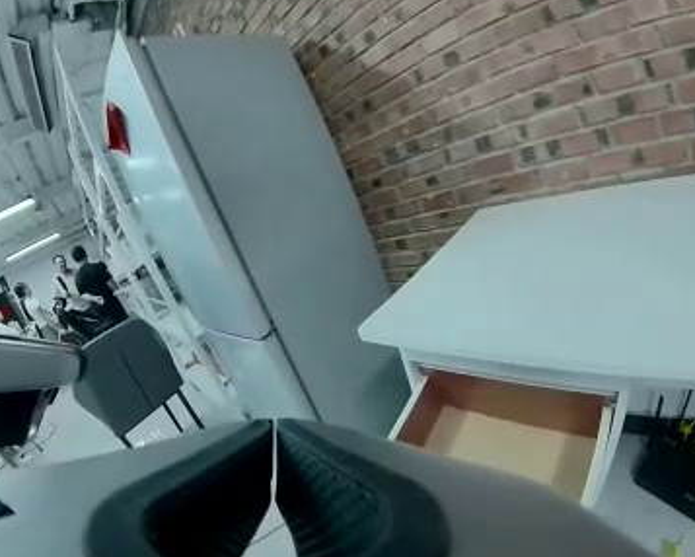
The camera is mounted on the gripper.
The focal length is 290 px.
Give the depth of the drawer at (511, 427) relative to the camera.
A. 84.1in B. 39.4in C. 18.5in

C. 18.5in

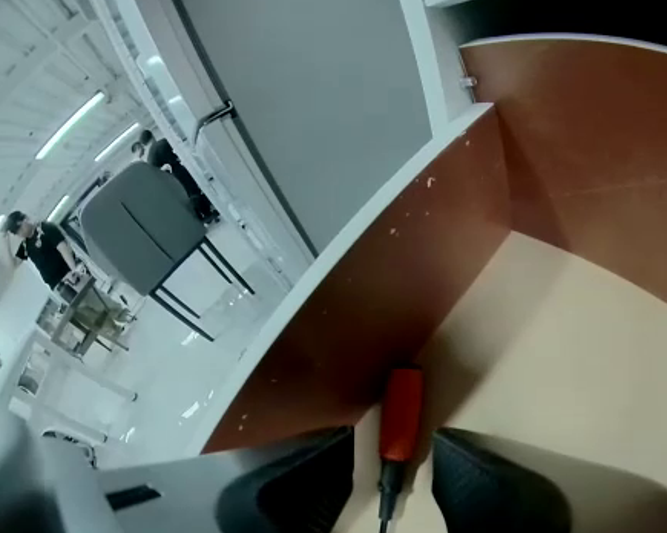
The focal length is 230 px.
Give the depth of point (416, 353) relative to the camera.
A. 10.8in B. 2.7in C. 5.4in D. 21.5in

C. 5.4in

